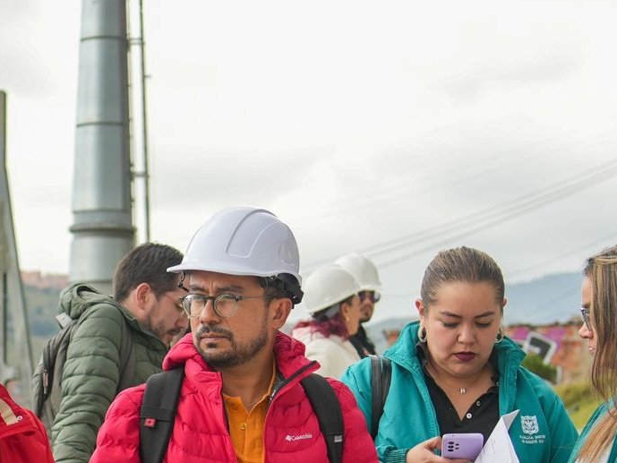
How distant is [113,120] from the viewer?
726 centimetres

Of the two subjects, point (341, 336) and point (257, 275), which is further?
point (341, 336)

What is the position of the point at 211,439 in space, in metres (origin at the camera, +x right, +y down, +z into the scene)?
(-0.28, 0.60, 2.80)

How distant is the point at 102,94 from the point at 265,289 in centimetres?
466

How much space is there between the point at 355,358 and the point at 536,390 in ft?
6.29

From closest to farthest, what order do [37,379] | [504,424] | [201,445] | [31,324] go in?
[201,445]
[504,424]
[37,379]
[31,324]

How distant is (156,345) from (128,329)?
0.16 m

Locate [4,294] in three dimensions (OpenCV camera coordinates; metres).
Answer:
(-2.93, 0.60, 9.24)

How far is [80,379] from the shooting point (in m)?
3.98

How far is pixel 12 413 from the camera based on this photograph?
291 cm

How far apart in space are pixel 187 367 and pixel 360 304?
331cm

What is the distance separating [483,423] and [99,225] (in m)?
4.11

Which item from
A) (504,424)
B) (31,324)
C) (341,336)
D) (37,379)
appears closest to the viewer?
(504,424)

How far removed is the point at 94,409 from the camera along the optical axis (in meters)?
3.92

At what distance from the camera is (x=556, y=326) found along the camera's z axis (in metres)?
23.8

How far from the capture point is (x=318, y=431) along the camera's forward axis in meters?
2.92

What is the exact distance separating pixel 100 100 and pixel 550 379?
17.5 m

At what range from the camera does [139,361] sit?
4247mm

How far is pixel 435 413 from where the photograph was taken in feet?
12.1

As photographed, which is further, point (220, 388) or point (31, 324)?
point (31, 324)

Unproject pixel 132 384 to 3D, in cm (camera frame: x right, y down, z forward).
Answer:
(-76, 66, 419)

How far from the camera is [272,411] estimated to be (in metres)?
2.90

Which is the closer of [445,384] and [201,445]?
[201,445]
